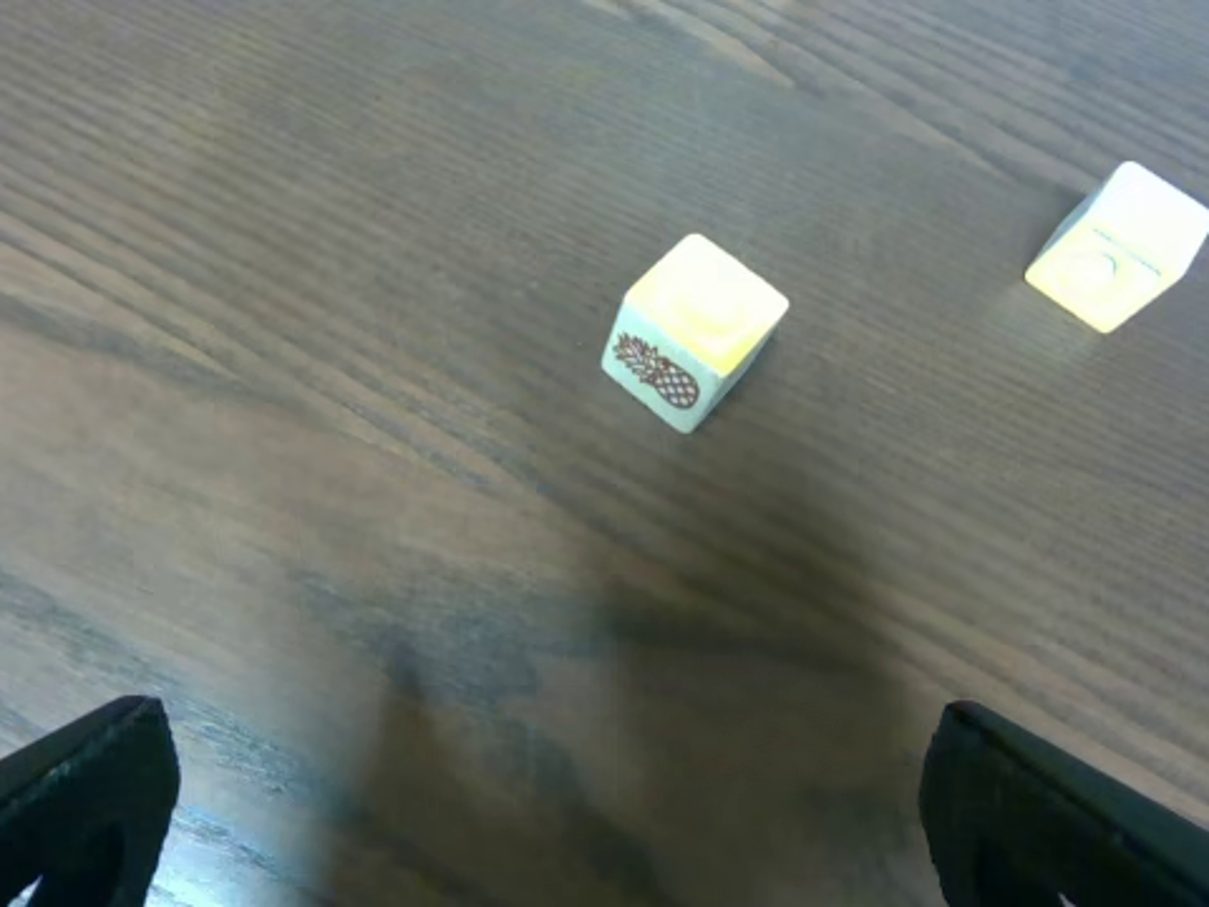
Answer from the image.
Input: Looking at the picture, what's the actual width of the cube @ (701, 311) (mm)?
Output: About 31 millimetres across.
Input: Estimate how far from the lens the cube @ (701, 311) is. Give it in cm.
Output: 18.4 centimetres.
